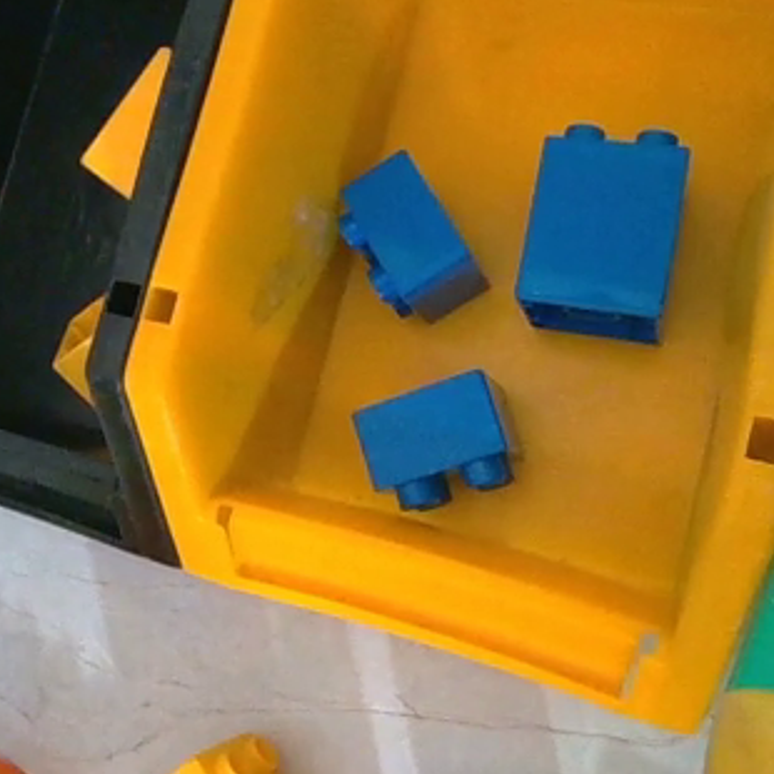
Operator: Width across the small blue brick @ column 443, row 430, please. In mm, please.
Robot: About 22 mm.
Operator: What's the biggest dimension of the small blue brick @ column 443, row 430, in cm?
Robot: About 3.2 cm.
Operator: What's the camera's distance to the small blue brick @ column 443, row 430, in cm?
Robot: About 21.9 cm.
